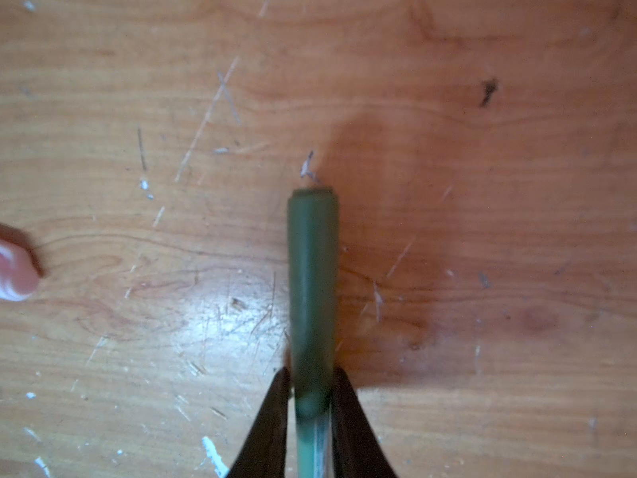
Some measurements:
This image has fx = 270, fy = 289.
> distance camera the spot at pixel (145, 332)
Report lengths in inches. Answer in JSON.
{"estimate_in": 4.0}
> Depth of the spot at pixel (417, 235) from the viewer? Report lengths in inches. Answer in JSON.
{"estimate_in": 3.0}
> Tell me if the spot at pixel (586, 343) is beyond 2 inches from the camera. Answer in JSON.
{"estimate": true}
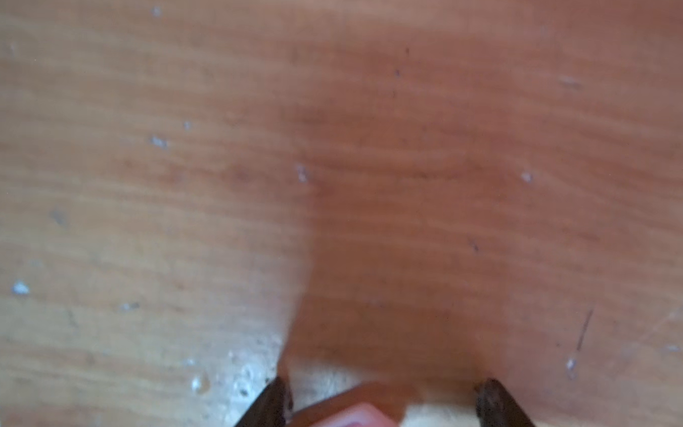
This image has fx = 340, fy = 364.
> distance camera the spot at pixel (44, 268)
Report lengths in inches. Answer in JSON.
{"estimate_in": 4.1}
> Depth of the spot at pixel (395, 48) from the viewer? Report lengths in inches. Answer in JSON.
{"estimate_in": 3.2}
> Tell me if the spot at pixel (461, 334) is beyond 2 inches from the camera. Answer in JSON.
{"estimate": true}
